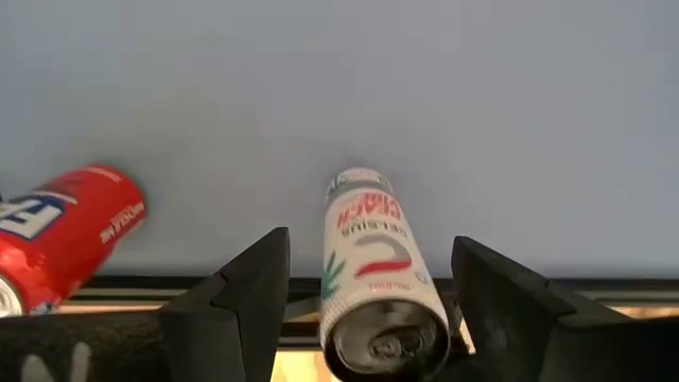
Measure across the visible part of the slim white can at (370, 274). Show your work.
True span ≈ 4.9 cm
Endpoints: (324, 275), (428, 273)
Apparent span = √((428 - 324)² + (275 - 273)²) = 104 px
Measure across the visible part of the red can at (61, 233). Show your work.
True span ≈ 6.5 cm
Endpoints: (40, 186), (83, 282)
Apparent span = √((83 - 40)² + (282 - 186)²) = 105 px
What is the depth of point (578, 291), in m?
0.299
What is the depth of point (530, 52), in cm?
23.5
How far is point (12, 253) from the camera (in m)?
0.165
